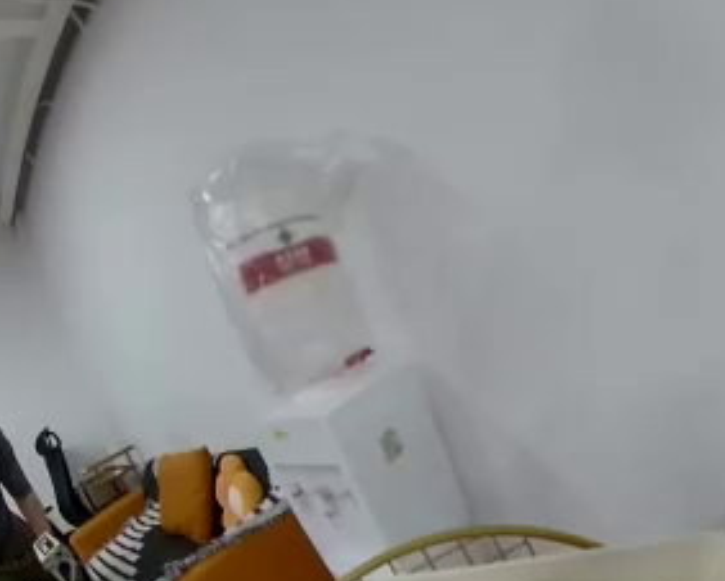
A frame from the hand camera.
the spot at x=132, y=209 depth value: 156 centimeters
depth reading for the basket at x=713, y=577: 18 centimeters
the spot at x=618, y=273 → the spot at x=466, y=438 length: 47 centimeters
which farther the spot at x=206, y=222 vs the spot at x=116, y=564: the spot at x=116, y=564
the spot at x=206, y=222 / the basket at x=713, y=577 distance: 92 centimeters
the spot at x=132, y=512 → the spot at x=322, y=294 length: 233 centimeters
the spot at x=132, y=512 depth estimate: 208 centimeters
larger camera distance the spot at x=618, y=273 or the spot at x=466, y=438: the spot at x=466, y=438
